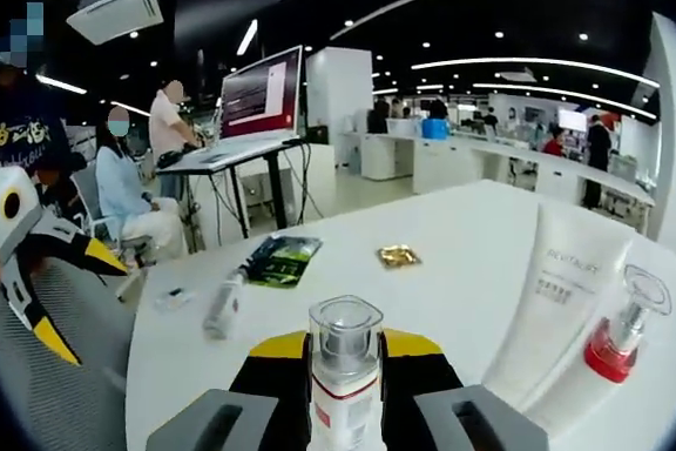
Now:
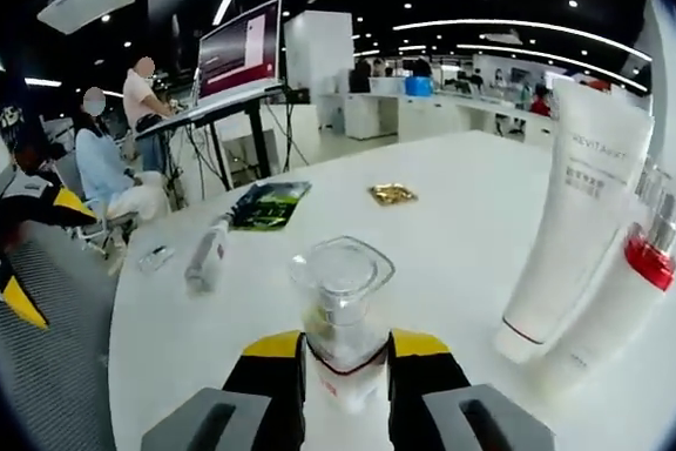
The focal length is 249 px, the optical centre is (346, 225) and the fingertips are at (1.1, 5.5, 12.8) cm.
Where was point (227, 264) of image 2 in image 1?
[241, 316]
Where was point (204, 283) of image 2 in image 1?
[219, 332]
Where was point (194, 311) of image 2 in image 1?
[208, 354]
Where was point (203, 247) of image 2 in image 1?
[220, 300]
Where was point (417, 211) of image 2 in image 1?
[420, 275]
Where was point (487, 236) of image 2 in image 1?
[483, 302]
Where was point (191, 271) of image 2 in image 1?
[208, 322]
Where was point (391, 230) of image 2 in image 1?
[393, 295]
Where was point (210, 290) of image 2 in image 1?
[224, 337]
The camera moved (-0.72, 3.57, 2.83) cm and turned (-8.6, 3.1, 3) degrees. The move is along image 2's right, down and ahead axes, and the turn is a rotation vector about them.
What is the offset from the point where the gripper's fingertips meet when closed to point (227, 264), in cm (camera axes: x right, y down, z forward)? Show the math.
Same point in image 1: (241, 316)
Lens distortion: too large to triangulate
Estimated depth: about 26.7 cm
Right of the camera: about -13.9 cm
Down from the camera: about 4.6 cm
From the fingertips = (right, down, depth) - fingertips = (-13.9, 4.6, 26.7) - (1.1, 5.5, 12.8) = (-15.0, -0.9, 13.9) cm
Would closing now pinch that exact spot? no
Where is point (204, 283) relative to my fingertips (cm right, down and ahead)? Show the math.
Same point in image 1: (219, 332)
Lens distortion: too large to triangulate
Estimated depth: about 22.8 cm
Right of the camera: about -15.0 cm
Down from the camera: about 6.2 cm
From the fingertips = (right, down, depth) - fingertips = (-15.0, 6.2, 22.8) - (1.1, 5.5, 12.8) = (-16.1, 0.7, 10.0) cm
Would closing now pinch that exact spot? no
